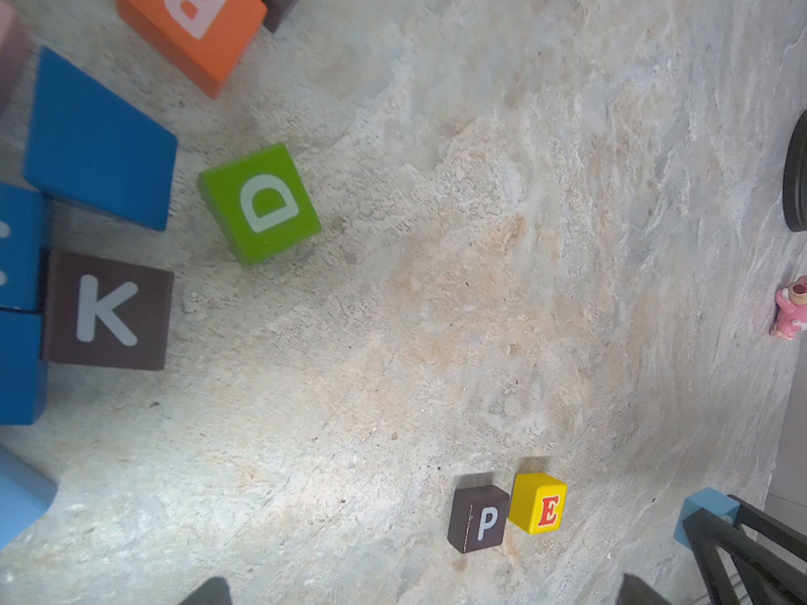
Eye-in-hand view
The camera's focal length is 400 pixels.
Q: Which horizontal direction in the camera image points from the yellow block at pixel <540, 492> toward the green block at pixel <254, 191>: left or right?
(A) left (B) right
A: A
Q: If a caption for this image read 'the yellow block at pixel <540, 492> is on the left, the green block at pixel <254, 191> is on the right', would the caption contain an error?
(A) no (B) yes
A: B
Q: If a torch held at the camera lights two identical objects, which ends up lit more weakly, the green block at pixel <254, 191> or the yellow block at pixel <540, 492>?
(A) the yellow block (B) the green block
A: A
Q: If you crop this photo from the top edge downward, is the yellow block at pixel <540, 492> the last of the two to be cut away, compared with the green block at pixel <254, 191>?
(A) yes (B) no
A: A
